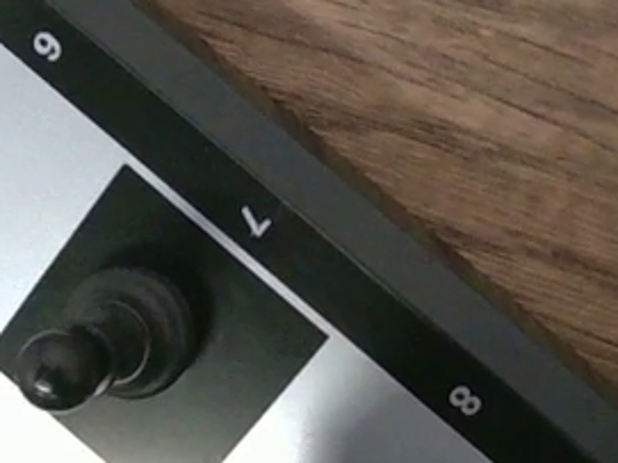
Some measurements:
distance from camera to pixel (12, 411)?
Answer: 0.111 metres
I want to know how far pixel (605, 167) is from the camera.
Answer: 0.110 metres
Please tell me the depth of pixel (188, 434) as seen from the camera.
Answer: 0.107 metres
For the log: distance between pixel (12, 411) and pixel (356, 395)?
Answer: 0.044 metres
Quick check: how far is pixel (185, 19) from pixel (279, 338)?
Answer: 0.045 metres
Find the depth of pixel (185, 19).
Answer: 0.118 metres
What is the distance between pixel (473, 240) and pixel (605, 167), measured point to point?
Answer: 0.018 metres
